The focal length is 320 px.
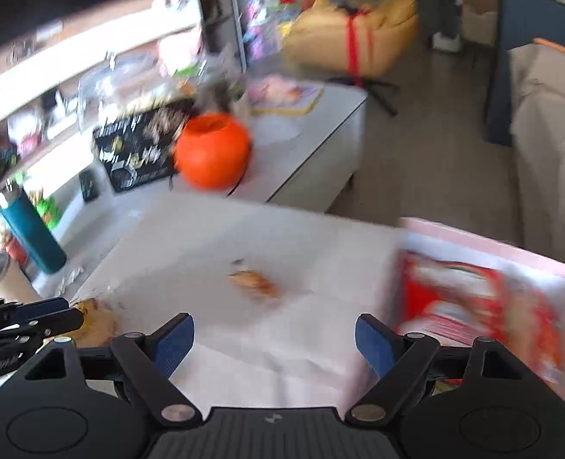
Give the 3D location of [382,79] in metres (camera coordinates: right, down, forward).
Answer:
(0.764, -1.146, 2.185)

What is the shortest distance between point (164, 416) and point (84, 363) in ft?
0.129

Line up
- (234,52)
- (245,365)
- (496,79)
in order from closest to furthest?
(245,365) → (496,79) → (234,52)

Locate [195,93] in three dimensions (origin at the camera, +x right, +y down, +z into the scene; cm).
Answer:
(-17.6, -27.9, 60.0)

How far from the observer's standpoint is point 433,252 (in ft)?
0.845

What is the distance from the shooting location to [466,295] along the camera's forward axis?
8.75 inches

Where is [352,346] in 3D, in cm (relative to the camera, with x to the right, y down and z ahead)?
(5.8, 9.6, 24.9)

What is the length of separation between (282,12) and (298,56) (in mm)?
1930

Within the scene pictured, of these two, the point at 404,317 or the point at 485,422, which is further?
the point at 404,317

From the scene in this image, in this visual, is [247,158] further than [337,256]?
Yes

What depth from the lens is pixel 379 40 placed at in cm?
136.9

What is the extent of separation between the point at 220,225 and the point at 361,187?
3.218ft

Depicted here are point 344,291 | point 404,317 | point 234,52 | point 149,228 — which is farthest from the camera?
point 234,52

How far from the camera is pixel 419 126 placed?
1618mm

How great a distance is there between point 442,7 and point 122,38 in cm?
179.8

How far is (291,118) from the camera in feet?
2.735

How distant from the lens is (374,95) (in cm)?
178.5

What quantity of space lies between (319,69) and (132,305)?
1645mm

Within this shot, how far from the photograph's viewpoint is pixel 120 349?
0.250 ft

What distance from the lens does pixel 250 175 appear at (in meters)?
0.648

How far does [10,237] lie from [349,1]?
3988mm

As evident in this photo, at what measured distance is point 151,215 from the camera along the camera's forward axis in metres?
0.401

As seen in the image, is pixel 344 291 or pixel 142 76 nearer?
pixel 344 291
